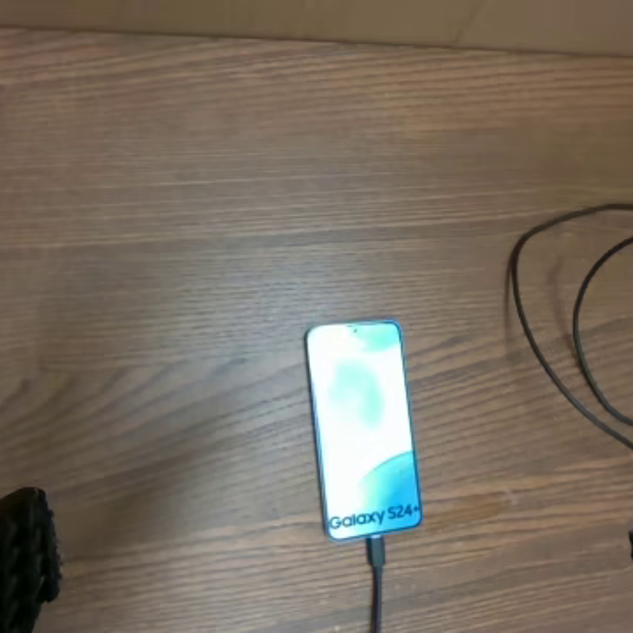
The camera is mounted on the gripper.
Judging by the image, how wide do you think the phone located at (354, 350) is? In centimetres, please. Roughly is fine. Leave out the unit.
8
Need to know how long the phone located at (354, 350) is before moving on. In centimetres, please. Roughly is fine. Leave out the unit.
16
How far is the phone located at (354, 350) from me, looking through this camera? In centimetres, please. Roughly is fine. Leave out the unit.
44
